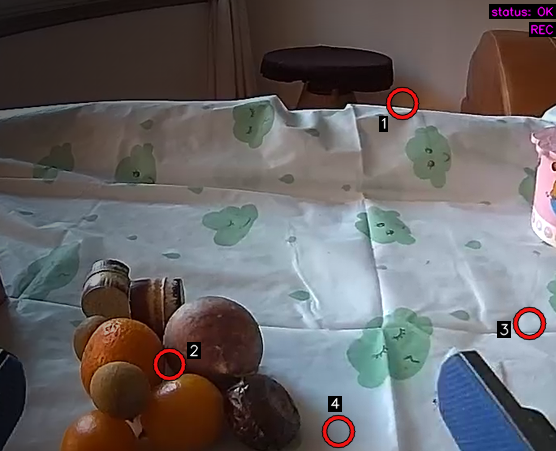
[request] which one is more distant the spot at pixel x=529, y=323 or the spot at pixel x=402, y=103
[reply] the spot at pixel x=402, y=103
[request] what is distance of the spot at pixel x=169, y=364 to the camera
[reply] 23.0 cm
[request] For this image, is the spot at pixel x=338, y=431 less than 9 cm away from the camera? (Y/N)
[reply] N
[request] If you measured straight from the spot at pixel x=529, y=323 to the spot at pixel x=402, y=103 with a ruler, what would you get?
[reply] 234.9 cm
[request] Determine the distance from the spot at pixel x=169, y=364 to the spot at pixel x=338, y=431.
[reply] 8.8 cm
